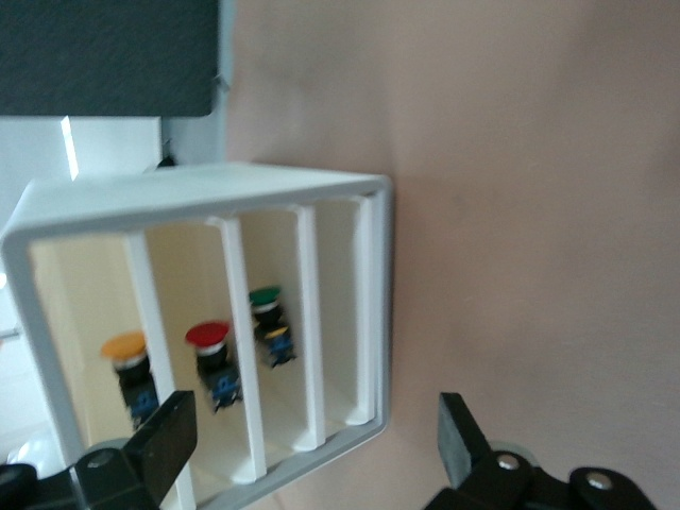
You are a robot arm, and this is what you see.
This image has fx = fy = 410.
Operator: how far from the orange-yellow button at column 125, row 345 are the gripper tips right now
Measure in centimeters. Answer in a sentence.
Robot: The distance from the fingertips to the orange-yellow button at column 125, row 345 is 24.2 cm.
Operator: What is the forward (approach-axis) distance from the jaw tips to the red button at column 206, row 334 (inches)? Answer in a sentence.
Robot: The along-axis distance from the fingertips to the red button at column 206, row 334 works out to 8.1 in.
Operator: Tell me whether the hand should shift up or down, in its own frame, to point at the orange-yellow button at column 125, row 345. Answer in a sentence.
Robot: For pointing at the orange-yellow button at column 125, row 345, the required vertical shift in gripper coordinates is down.
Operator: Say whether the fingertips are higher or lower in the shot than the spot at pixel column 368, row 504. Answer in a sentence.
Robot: In the shot, the fingertips appear higher than the spot at pixel column 368, row 504.
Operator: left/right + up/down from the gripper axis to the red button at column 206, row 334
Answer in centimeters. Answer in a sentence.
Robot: Aligning the claw with the red button at column 206, row 334 in gripper coordinates takes 11.4 cm left and 2.3 cm down.
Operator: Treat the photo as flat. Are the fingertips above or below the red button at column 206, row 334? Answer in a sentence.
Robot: The fingertips appear below the red button at column 206, row 334 in the photo.
